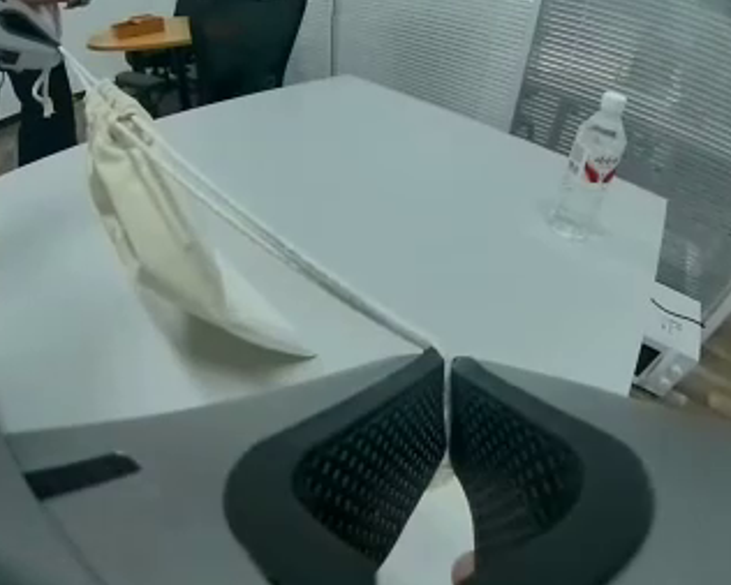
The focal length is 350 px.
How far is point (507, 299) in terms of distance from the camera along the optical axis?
0.39m

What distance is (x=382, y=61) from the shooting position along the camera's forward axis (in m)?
1.41

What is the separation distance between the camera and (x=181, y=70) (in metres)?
2.12

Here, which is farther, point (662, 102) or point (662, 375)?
point (662, 375)

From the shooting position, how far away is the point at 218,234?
45.3cm

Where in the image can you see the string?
(264, 232)

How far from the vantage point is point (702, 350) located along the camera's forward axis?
1.05 m

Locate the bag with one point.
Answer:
[163,232]

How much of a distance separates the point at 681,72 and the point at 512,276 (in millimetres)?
980

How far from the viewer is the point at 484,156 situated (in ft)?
2.07

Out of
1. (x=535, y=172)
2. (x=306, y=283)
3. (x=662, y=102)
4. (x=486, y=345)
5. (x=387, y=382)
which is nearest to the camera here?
(x=387, y=382)

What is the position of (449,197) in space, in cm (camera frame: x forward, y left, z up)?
(52.8, -13.1, 14.7)

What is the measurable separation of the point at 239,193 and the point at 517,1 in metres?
1.13

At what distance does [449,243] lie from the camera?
457mm

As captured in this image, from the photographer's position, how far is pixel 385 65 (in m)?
1.42

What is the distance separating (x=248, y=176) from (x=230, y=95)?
776mm

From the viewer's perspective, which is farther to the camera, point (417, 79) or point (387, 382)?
point (417, 79)

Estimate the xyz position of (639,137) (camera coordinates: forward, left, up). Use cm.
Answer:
(84.3, -89.4, 47.2)

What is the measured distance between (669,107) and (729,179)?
0.32m
